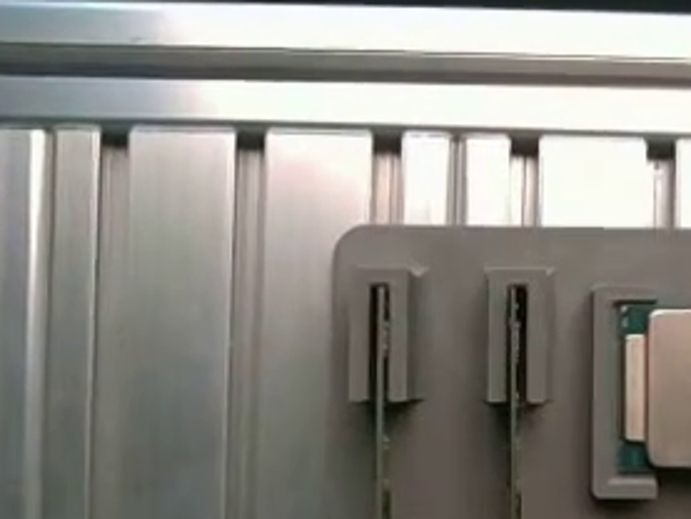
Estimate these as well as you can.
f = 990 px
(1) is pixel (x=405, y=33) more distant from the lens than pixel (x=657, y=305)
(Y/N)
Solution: Y
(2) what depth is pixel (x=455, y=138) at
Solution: roughly 293 mm
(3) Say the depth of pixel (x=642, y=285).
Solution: roughly 268 mm
